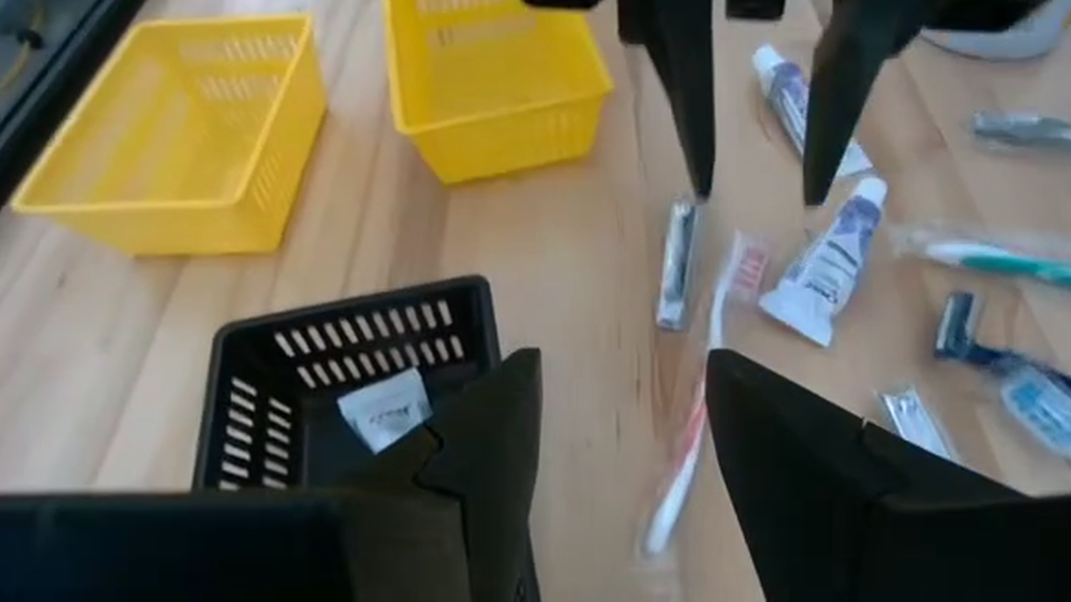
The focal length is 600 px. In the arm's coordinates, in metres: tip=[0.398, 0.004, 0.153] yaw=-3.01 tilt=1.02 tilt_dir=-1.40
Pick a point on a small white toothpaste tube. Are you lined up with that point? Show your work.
Small white toothpaste tube: at (807, 300)
Going straight down, the gripper lands at: (623, 573)
Error right in the picture ~ 0.093 m
Error up in the picture ~ 0.116 m
Picture right, in the arm's axes = (cos(yaw), sin(yaw)) = (cos(-3.01), sin(-3.01)) = (-0.991, -0.131)
Picture up, in the arm's axes = (-sin(yaw), cos(yaw)) = (0.131, -0.991)
Move = error right * picture right + error up * picture up = 0.093 * (-0.991, -0.131) + 0.116 * (0.131, -0.991) = (-0.077, -0.127) m
New position = tip + move = (0.398, 0.004) + (-0.077, -0.127) = (0.321, -0.123) m
Length of the move = sqrt((-0.077)**2 + (-0.127)**2) = 0.149 m
Lined up (within 0.02 m)? 0.149 >= 0.02, so no
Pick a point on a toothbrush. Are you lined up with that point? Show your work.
Toothbrush: at (961, 254)
Going straight down, the gripper lands at: (623, 573)
Error right in the picture ~ 0.177 m
Error up in the picture ~ 0.142 m
Picture right, in the arm's axes = (cos(yaw), sin(yaw)) = (cos(-3.01), sin(-3.01)) = (-0.991, -0.131)
Picture up, in the arm's axes = (-sin(yaw), cos(yaw)) = (0.131, -0.991)
Move = error right * picture right + error up * picture up = 0.177 * (-0.991, -0.131) + 0.142 * (0.131, -0.991) = (-0.157, -0.164) m
New position = tip + move = (0.398, 0.004) + (-0.157, -0.164) = (0.241, -0.160) m
Length of the move = sqrt((-0.157)**2 + (-0.164)**2) = 0.227 m
Lined up (within 0.02 m)? 0.227 >= 0.02, so no
